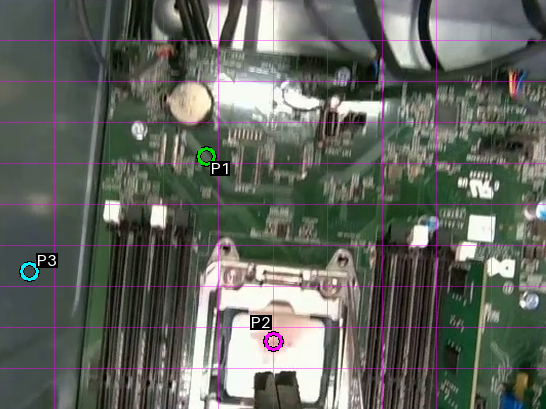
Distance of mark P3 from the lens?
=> 0.138 m.
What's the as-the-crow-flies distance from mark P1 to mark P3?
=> 0.091 m.
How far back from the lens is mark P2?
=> 0.184 m.
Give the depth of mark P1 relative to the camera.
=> 0.194 m.
